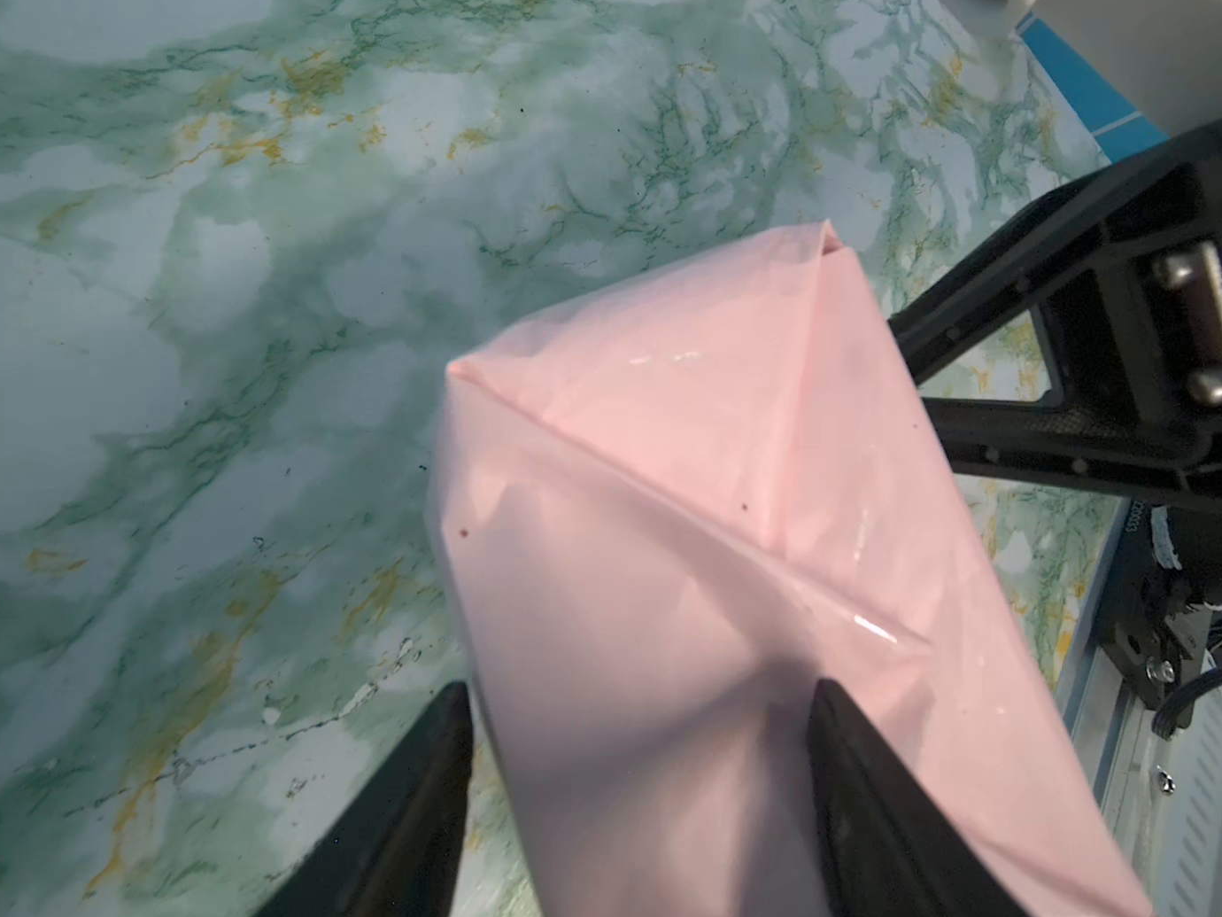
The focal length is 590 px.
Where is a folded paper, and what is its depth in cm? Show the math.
Pixel: (670, 540)
Edge pixels: (496, 752), (995, 573)
Span in pixels = √((995 − 496)² + (752 − 573)²) = 530 px
Actual span ≈ 9.0 cm
Depth = focal length × actual span ÷ span in pixels = 590 × 9.0 ÷ 530 = 10.0 cm
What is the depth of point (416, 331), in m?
0.215
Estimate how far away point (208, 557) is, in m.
0.171
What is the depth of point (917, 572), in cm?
10.4
